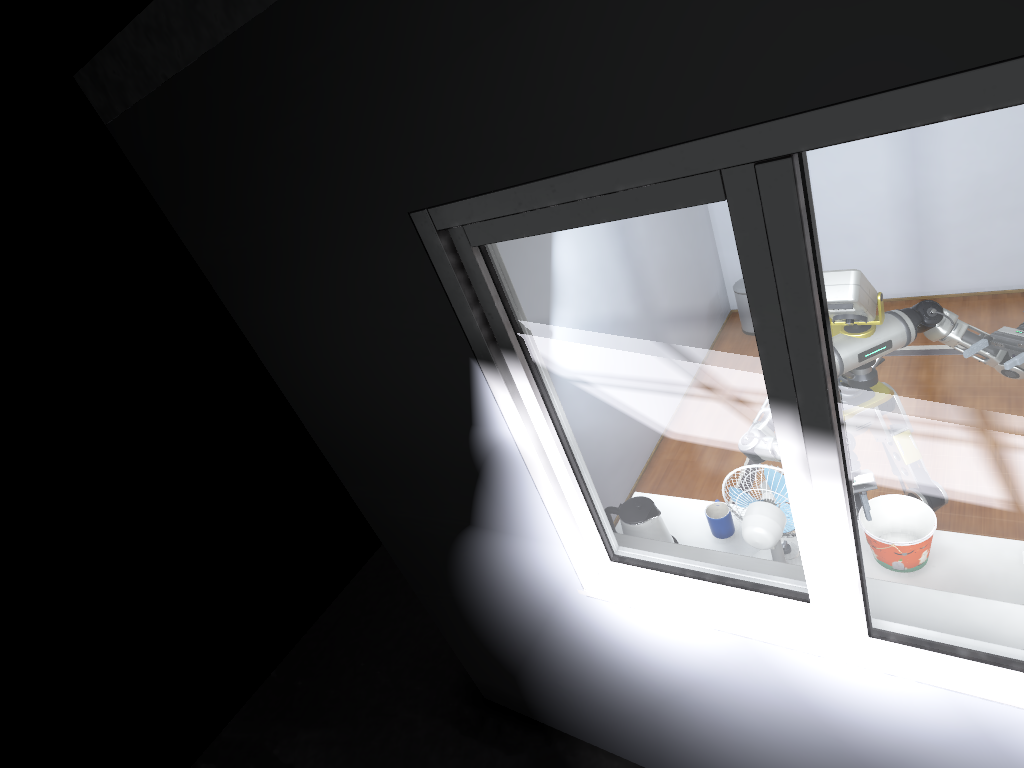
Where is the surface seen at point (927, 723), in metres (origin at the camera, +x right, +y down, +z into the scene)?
(0.879, 0.718, 1.281)

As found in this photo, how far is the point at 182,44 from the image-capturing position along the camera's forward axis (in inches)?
48.45

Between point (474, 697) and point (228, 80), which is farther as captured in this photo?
point (474, 697)

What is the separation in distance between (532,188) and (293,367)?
3.574ft

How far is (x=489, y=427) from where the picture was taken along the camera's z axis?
146.7cm

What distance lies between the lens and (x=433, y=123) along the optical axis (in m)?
1.028

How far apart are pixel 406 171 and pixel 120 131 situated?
931 mm

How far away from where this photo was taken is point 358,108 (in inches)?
43.01

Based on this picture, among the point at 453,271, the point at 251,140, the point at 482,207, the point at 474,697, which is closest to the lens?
the point at 482,207

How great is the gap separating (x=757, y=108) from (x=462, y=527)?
1419mm

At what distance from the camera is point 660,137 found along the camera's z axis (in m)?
0.845

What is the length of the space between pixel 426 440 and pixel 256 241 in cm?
66.7

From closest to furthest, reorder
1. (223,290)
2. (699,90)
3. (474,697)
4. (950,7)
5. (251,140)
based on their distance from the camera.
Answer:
(950,7)
(699,90)
(251,140)
(223,290)
(474,697)

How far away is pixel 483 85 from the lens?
938 mm

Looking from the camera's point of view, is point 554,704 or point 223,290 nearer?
point 223,290

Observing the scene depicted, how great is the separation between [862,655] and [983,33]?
1152 millimetres

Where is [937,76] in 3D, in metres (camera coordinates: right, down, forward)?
(0.459, -0.332, 0.653)

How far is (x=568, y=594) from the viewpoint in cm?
175.5

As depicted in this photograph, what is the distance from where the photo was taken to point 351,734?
2.833 m

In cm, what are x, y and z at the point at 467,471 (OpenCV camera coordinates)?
(-12.1, 23.7, 164.1)

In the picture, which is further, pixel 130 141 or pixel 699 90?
pixel 130 141

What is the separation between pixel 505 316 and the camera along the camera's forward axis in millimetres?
1261

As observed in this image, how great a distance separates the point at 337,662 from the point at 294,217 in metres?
2.677
